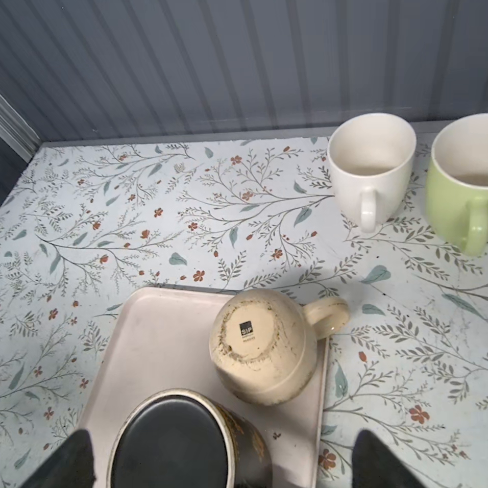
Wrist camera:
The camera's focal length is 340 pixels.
Q1. Which vertical edge of the frame is the closest one to the tray seen at (156, 354), right or left?
A1. left

Q2. If the robot visits the beige mug seen at (265, 333) first and then the white mug seen at (374, 141), which way does it travel between them, right or left?
A2. right

Q3. Suppose the picture is shown in a mirror. Does the white mug seen at (374, 141) then appear on the right?
A3. no

Q4. If the photo is trimmed a little at a time from the bottom, which of the beige mug seen at (265, 333) or the white mug seen at (374, 141) gets cut off first?
A4. the beige mug

